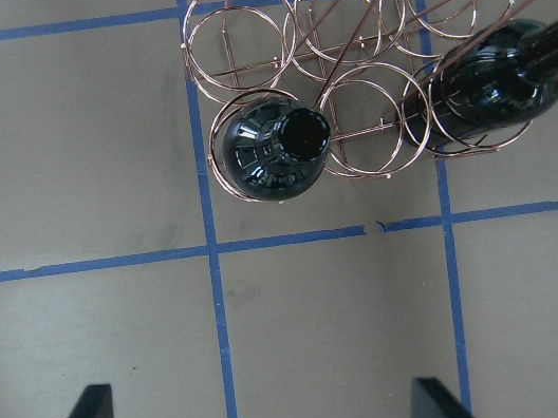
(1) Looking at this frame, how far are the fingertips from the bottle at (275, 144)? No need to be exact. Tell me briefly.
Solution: The gap between the jaw tips and the bottle at (275, 144) is about 13cm.
